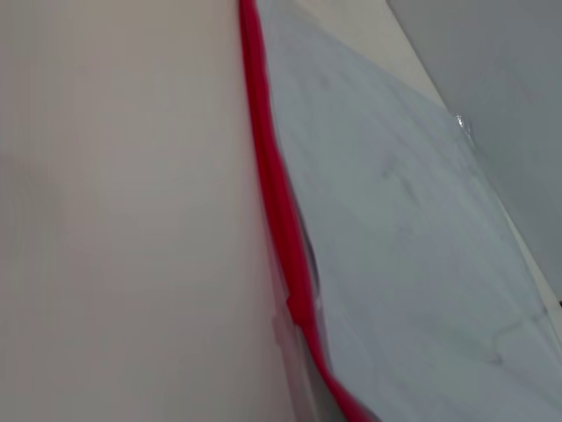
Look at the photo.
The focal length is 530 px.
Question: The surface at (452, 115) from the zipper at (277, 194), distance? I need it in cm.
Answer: 27.2

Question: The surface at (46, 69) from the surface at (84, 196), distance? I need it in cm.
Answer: 5.2

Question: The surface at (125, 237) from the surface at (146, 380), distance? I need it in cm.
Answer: 4.6

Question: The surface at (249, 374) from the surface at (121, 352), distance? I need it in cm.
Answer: 4.4

